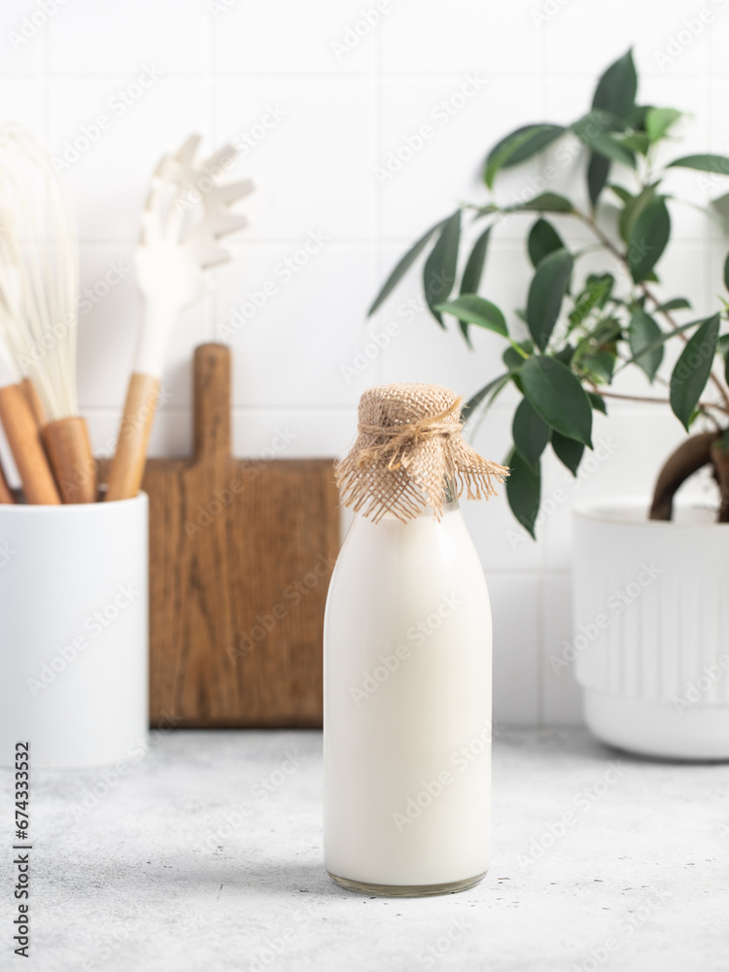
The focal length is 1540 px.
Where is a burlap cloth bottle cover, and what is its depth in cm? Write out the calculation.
Position in the image: (411, 453)
Endpoints: (337, 463), (504, 467)
Size in pixels = √((504 − 337)² + (467 − 463)²) = 167 px
Actual size ≈ 6.7 cm
Distance = focal length × actual size / size in pixels = 1540 × 6.7 / 167 = 61.8 cm
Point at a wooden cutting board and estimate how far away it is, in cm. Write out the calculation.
Position in the image: (236, 574)
Endpoints: (225, 347), (245, 723)
Size in pixels = √((245 − 225)² + (723 − 347)²) = 377 px
Actual size ≈ 21.0 cm
Distance = focal length × actual size / size in pixels = 1540 × 21.0 / 377 = 85.8 cm
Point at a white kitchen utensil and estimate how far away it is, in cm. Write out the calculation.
Position in the image: (171, 281)
Endpoints: (116, 497), (197, 135)
Size in pixels = √((197 − 116)² + (497 − 135)²) = 371 px
Actual size ≈ 20.2 cm
Distance = focal length × actual size / size in pixels = 1540 × 20.2 / 371 = 83.8 cm
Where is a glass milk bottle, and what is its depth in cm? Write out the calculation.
Position in the image: (409, 656)
Endpoints: (405, 893), (409, 384)
Size in pixels = √((409 − 405)² + (893 − 384)²) = 509 px
Actual size ≈ 20.5 cm
Distance = focal length × actual size / size in pixels = 1540 × 20.5 / 509 = 62.0 cm
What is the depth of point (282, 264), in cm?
86.9
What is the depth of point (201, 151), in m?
0.86
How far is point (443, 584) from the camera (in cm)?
61.8
